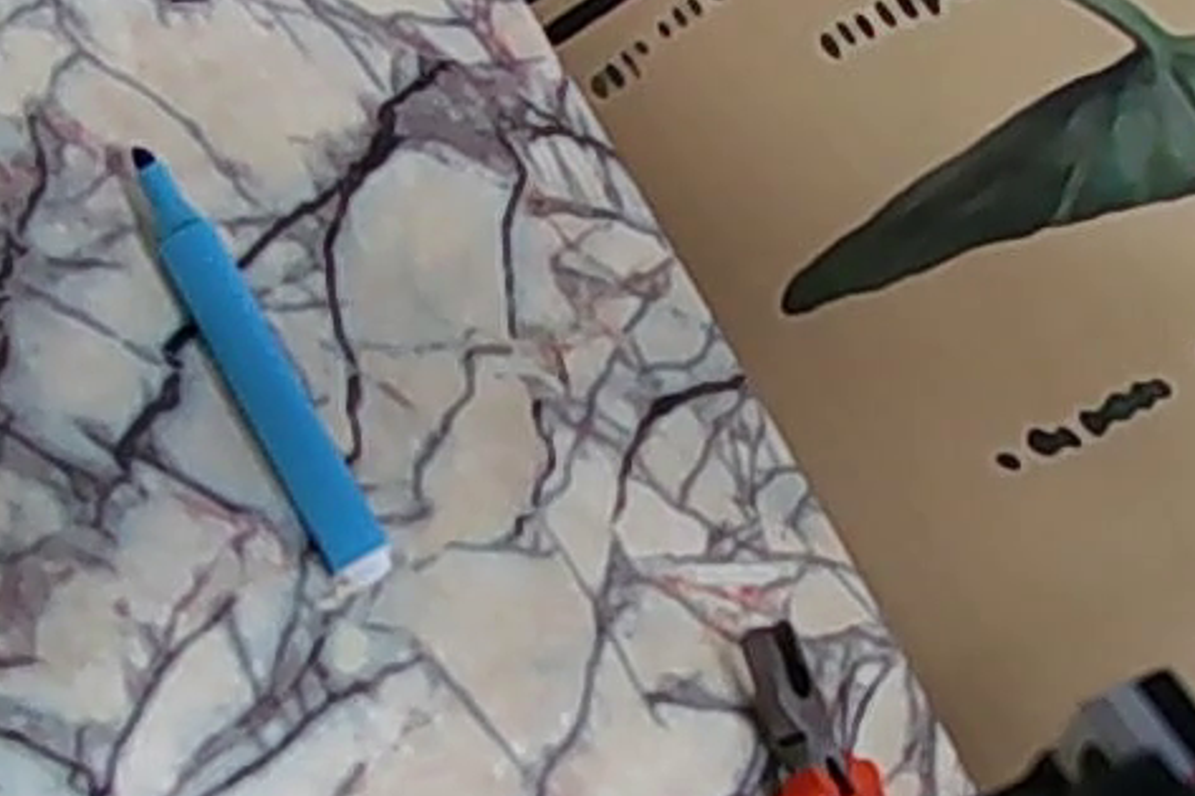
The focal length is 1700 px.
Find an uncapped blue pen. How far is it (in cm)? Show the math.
Position in the image: (243, 362)
Opposite edges: (136, 149), (370, 580)
Span in pixels = sqrt((370 - 136)^2 + (580 - 149)^2) = 490 px
Actual span: about 12.3 cm
Depth = focal length * actual span / span in pixels = 1700 * 12.3 / 490 = 42.7 cm
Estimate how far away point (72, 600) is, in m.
0.34
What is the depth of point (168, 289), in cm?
40.8
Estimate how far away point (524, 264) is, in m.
0.56
